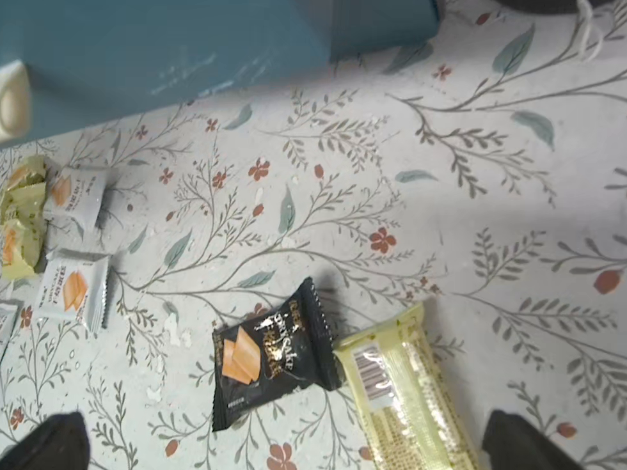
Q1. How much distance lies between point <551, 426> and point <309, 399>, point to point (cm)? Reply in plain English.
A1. Around 11.5 centimeters, point to point.

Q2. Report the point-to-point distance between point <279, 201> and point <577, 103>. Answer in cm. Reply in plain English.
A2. Just about 17.6 centimeters.

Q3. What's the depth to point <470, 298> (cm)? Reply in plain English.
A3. 22.3 centimeters.

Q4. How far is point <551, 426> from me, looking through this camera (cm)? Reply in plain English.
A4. Around 19.6 centimeters.

